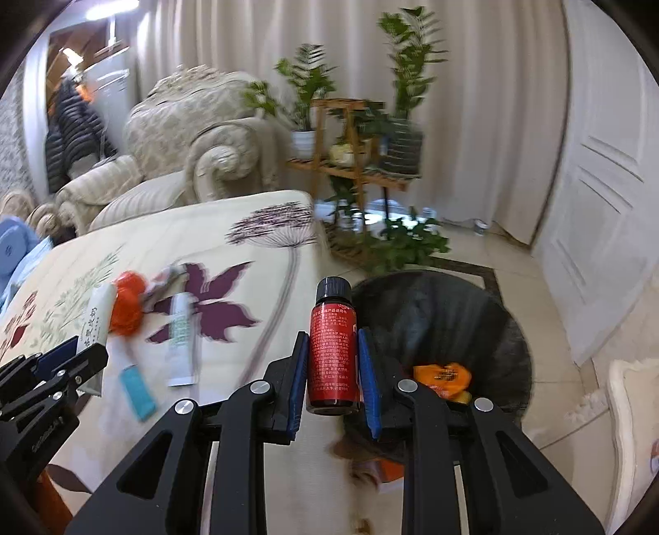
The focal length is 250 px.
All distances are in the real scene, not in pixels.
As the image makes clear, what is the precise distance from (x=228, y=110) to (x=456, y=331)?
160.6 cm

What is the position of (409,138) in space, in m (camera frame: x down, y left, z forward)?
(-0.478, -0.266, 0.751)

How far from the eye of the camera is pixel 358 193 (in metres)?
0.933

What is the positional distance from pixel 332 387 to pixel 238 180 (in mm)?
1037

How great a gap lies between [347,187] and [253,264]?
84.2 centimetres

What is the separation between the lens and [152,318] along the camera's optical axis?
20.3 cm

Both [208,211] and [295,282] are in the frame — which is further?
[208,211]

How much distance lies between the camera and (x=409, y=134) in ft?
2.430

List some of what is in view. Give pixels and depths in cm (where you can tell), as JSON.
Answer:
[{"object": "plant stand", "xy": [350, 156], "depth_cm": 88.5}, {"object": "white door", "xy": [609, 205]}, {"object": "small wrapper", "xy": [164, 280], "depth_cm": 22.4}, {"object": "white tube", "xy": [181, 341], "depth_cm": 17.5}, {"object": "black bag", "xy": [445, 321], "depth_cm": 33.5}, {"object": "small red bottle", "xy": [333, 350], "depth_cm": 10.6}]

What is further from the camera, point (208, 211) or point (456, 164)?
point (456, 164)

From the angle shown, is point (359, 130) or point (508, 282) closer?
point (359, 130)

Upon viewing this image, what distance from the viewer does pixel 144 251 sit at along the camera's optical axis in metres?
0.297

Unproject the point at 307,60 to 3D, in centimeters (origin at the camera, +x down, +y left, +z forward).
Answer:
(-100.8, 11.5, 84.9)

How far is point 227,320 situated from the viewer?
201mm

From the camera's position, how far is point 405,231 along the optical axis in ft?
3.229

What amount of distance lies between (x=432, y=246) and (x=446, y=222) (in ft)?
2.539

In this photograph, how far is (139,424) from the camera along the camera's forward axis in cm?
12.3

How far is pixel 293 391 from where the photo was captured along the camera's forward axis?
0.078m
